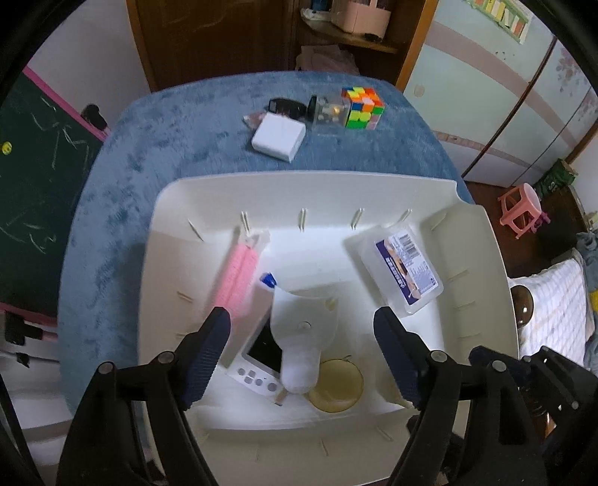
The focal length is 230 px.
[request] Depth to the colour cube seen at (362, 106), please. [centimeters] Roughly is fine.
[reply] Roughly 29 cm.
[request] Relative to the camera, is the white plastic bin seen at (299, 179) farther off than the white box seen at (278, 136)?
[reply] No.
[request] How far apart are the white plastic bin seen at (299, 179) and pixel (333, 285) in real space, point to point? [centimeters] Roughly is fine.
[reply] Roughly 11 cm.
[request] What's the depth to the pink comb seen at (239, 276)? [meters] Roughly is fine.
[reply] Roughly 0.20 m.
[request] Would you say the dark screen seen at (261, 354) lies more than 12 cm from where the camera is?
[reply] Yes.
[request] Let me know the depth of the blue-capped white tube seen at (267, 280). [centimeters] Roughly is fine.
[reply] Roughly 22 cm.
